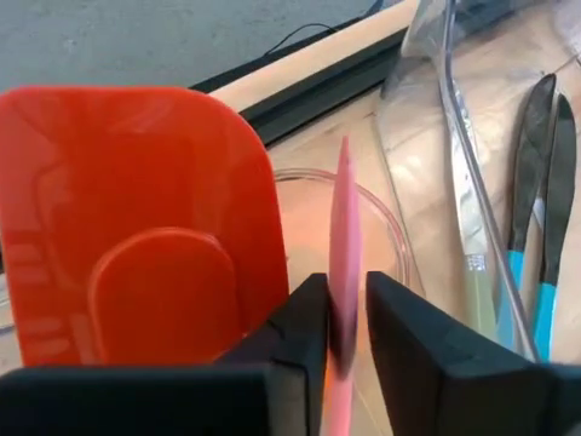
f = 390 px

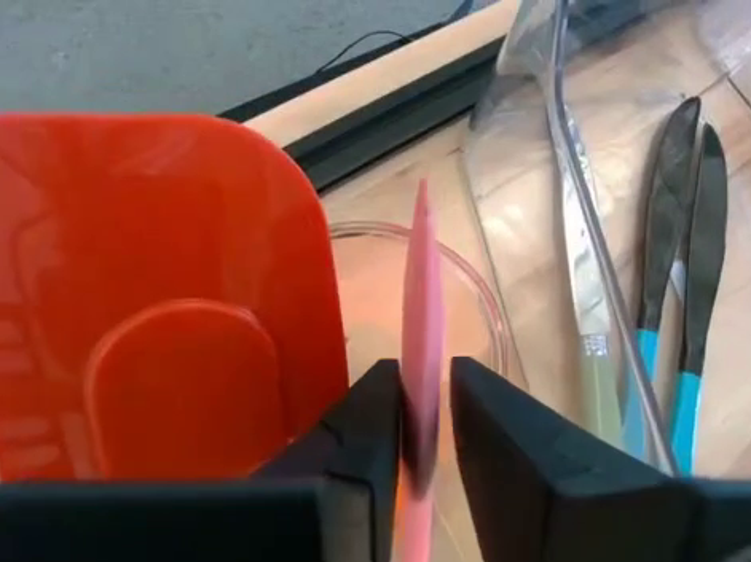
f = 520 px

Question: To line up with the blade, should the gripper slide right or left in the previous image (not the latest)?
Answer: right

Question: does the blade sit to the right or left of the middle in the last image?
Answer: right

